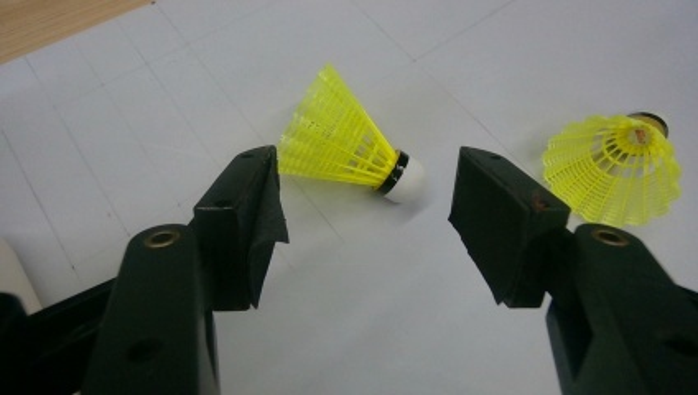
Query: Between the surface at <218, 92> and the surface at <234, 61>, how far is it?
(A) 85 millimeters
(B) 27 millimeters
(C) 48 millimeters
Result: (B)
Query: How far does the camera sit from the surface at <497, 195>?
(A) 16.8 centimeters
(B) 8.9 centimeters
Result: (B)
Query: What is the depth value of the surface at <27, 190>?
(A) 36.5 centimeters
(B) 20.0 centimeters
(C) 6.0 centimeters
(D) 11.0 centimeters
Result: (B)
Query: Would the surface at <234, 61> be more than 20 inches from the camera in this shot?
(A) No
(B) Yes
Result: (A)
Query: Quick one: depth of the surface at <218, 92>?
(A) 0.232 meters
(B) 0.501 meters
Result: (A)
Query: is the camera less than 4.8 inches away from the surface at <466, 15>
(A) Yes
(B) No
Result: (B)
